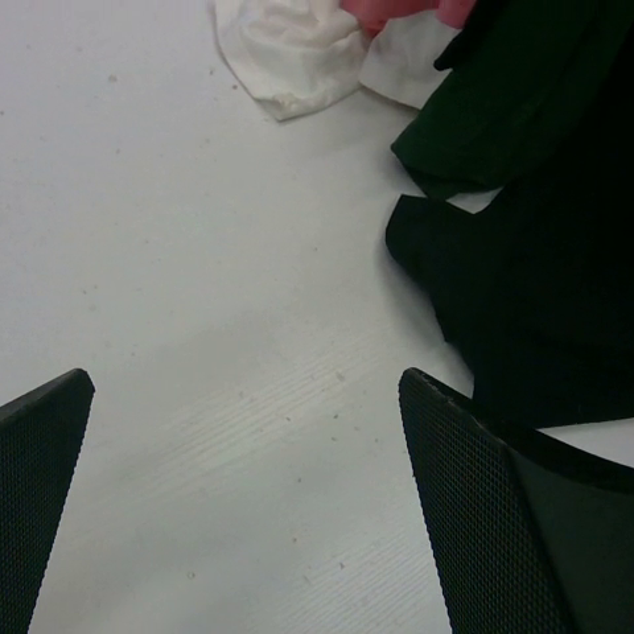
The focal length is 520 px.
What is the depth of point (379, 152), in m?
0.464
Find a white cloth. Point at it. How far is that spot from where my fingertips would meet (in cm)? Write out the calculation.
Where the fingertips would meet: at (238, 406), depth ~ 14.8 cm
White cloth: at (295, 53), depth ~ 47.6 cm
Forward = object depth - fingertip depth = 47.6 - 14.8 = 32.8 cm
Right of the fingertips ~ 3.4 cm
Down from the fingertips ~ -27.4 cm
Straight-line distance = sqrt(forward**2 + right**2 + down**2) = sqrt(32.8**2 + 3.4**2 + (-27.4)**2) = 42.9 cm
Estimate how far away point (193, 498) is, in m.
0.318
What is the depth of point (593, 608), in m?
0.062
